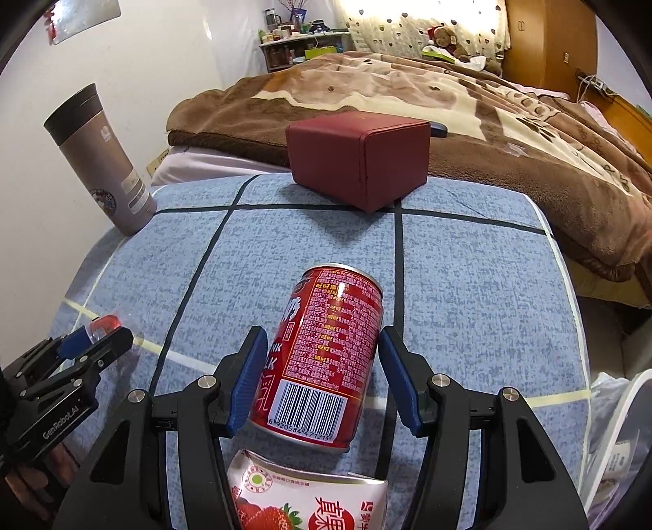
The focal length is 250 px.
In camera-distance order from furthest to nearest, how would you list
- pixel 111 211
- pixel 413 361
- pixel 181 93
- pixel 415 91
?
pixel 181 93
pixel 415 91
pixel 111 211
pixel 413 361

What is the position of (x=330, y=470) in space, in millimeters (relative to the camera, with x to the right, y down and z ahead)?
(6, 105, 102)

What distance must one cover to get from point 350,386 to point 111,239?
0.356m

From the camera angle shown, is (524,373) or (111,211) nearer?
(524,373)

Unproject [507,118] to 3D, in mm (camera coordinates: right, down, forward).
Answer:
(499, -407, 434)

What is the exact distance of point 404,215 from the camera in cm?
20.0

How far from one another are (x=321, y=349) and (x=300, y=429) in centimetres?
3.4

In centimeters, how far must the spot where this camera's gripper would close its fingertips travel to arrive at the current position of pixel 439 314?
7.7

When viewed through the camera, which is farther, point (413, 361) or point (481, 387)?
point (481, 387)

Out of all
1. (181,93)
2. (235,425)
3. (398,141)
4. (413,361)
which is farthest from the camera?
(181,93)

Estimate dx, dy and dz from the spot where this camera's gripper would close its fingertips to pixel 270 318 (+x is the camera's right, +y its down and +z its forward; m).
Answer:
(-0.033, -0.005, 0.032)

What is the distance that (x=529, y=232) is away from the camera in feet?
0.557

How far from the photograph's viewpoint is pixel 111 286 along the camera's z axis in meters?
0.202

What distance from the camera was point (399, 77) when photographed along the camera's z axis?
0.589 meters

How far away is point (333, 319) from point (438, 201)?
16.6 cm

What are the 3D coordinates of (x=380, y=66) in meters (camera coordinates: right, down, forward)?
(0.285, -0.963, 0.867)

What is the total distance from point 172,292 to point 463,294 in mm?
226

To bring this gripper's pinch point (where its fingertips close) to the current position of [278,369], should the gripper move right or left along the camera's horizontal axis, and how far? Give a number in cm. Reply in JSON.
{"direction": "left", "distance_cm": 1.8}

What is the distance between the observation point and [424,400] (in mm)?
67

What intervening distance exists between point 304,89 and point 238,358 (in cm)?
69.8

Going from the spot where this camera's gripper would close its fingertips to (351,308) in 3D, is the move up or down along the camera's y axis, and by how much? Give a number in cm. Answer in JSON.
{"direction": "up", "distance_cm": 2.0}

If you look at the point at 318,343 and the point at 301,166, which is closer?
the point at 318,343

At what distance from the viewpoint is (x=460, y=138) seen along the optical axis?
1.276 ft

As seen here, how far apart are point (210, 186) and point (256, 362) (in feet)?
0.814

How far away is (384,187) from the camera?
185 millimetres

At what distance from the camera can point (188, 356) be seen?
151 millimetres

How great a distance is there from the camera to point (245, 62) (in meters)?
1.326
